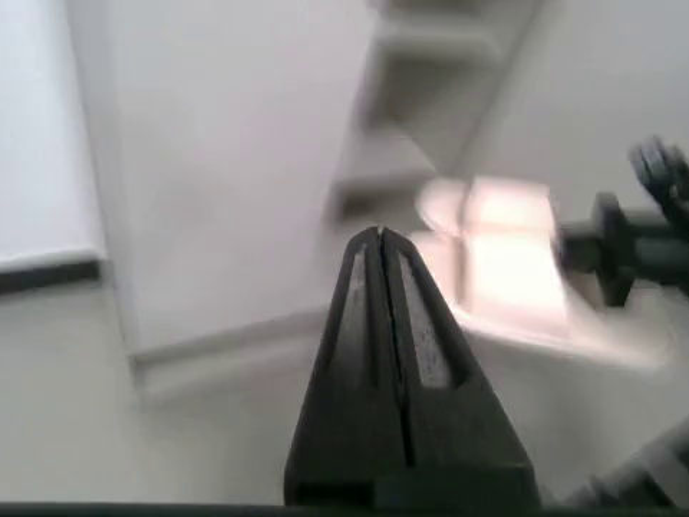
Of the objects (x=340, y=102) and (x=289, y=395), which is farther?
(x=289, y=395)

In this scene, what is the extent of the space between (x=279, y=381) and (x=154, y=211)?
46.2 centimetres

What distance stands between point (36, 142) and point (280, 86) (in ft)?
1.314

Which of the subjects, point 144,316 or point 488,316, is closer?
point 488,316

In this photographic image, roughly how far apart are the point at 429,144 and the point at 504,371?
46.8cm

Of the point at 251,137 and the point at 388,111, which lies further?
the point at 388,111

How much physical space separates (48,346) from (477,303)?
71.7 cm

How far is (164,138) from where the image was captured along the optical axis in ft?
1.328

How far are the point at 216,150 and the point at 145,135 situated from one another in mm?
66

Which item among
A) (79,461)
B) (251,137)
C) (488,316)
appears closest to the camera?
(488,316)

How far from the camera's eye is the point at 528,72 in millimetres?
580

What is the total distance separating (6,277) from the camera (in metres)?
0.721

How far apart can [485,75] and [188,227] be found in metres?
0.445

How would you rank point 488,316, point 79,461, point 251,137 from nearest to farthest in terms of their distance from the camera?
point 488,316 → point 251,137 → point 79,461

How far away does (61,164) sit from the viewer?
25.53 inches

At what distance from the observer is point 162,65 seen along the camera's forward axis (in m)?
0.360

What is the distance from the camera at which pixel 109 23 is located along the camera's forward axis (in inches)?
12.66

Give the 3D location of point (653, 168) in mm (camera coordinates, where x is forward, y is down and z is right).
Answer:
(318, -61, 212)

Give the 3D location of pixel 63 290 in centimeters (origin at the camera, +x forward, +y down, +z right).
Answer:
(79.4, 5.6, -48.6)

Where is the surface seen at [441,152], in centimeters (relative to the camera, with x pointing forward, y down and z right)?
(74.3, -16.7, 15.2)

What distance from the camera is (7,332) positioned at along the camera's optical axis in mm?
736

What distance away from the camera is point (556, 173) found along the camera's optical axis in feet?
2.052

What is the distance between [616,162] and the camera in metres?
0.572
